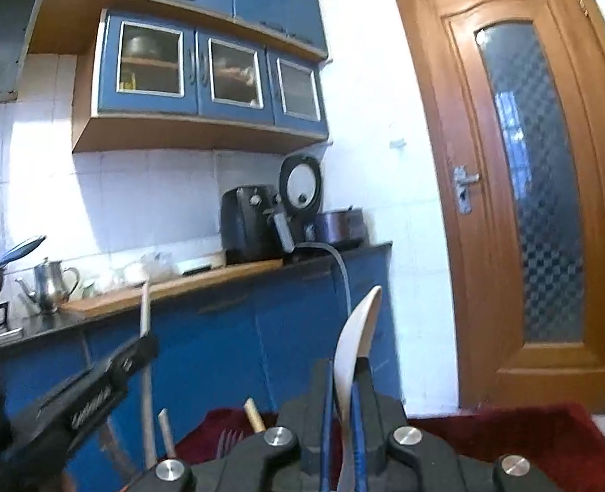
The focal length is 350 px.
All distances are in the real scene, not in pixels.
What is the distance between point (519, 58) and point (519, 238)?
2.344ft

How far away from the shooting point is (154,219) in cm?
127.3

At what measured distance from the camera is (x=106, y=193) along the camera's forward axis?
1136 millimetres

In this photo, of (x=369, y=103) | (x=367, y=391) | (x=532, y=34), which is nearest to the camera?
(x=367, y=391)

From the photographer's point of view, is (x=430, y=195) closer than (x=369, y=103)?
Yes

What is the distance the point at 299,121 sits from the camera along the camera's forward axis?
149.0 cm

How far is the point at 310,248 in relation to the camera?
4.290ft

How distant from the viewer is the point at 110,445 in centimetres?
19.2

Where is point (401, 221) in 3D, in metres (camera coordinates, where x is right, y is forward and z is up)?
(0.422, 1.471, 0.110)

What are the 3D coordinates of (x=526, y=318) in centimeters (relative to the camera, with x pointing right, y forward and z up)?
(85.7, 113.5, -26.5)

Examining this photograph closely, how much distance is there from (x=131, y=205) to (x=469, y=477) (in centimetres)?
135.2

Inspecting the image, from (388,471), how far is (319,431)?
0.79 inches

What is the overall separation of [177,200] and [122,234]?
0.906 ft

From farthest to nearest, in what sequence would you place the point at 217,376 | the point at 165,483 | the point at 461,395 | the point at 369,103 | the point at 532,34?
the point at 369,103
the point at 461,395
the point at 532,34
the point at 217,376
the point at 165,483

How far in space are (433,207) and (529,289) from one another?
0.51 metres

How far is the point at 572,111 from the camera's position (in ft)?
3.06

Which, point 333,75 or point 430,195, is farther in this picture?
point 333,75

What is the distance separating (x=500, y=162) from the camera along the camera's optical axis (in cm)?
114.3

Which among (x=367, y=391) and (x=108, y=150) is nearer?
(x=367, y=391)

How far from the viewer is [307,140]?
1.61m

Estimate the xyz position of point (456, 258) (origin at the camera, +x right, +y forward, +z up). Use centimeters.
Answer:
(60.5, 130.1, -4.1)

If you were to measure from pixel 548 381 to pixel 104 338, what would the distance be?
1495 millimetres

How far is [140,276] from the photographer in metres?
1.00
